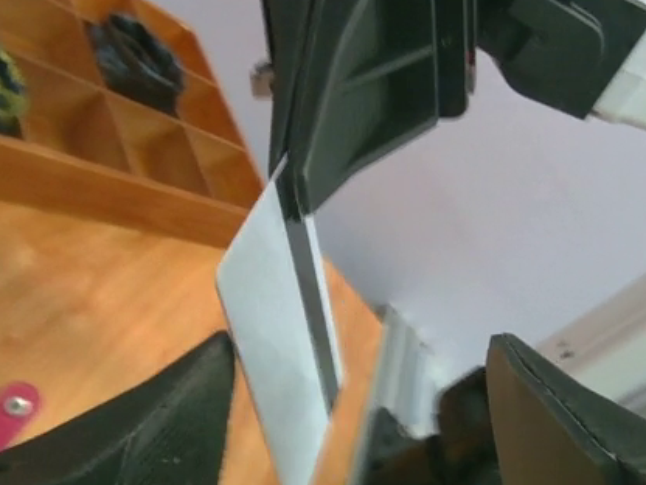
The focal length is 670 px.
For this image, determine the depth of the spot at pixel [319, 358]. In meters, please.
0.182
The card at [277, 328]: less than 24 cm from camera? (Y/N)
Y
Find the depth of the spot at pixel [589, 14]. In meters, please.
0.283
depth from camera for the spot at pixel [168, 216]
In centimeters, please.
53.5
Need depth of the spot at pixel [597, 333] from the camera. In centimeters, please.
46.5
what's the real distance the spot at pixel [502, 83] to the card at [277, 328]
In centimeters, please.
64.7
